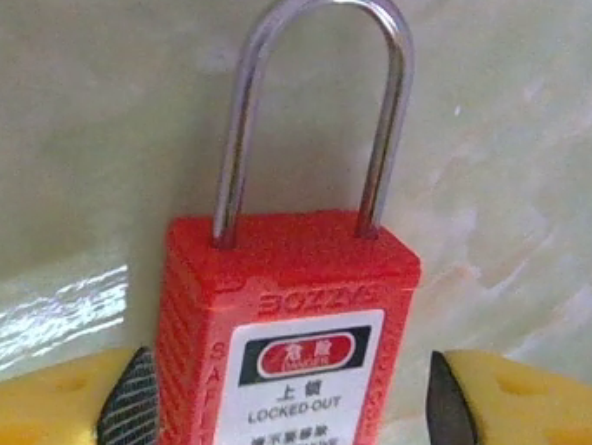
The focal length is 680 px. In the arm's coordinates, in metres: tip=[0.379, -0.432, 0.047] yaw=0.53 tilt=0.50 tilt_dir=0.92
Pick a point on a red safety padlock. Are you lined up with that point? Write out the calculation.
Red safety padlock: at (285, 381)
Where the gripper would land: (271, 313)
Offset right in the picture ≈ 0.004 m
Offset up in the picture ≈ -0.014 m
Picture right, in the arm's axes = (cos(yaw), sin(yaw)) = (cos(0.53), sin(0.53)) = (0.863, 0.506)
Picture up, in the arm's axes = (-sin(yaw), cos(yaw)) = (-0.506, 0.863)
Move = offset right × picture right + offset up × picture up = 0.004 × (0.863, 0.506) + (-0.014) × (-0.506, 0.863) = (0.011, -0.010) m
New position = tip + move = (0.379, -0.432) + (0.011, -0.010) = (0.390, -0.442) m
Length of the move = √(0.011² + (-0.010)²) = 0.015 m
Lined up (within 0.02 m)? 0.015 < 0.02, so yes
